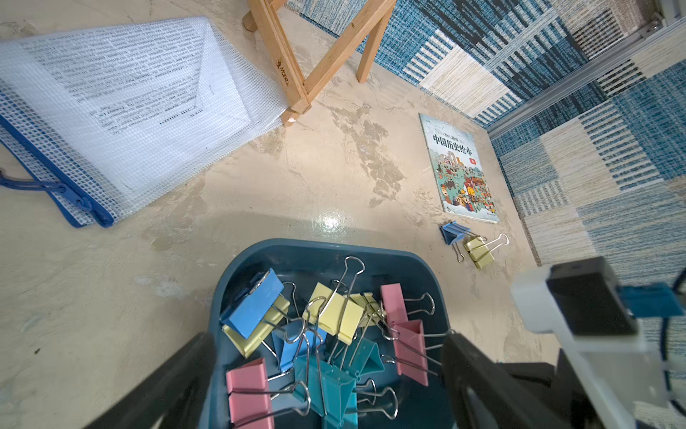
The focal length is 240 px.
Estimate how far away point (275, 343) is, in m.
0.211
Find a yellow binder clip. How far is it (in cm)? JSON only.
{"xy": [477, 247], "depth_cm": 45.3}
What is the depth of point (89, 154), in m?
0.195
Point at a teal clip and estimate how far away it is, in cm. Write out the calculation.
Pixel: (337, 383)
Edges: (294, 373), (348, 404)
Size in pixels = √((348 − 294)² + (404 − 373)²) = 62 px
Real size ≈ 5.0 cm
Distance from the camera = focal length × real size / size in pixels = 240 × 5.0 / 62 = 19.4 cm
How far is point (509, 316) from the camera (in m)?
0.449
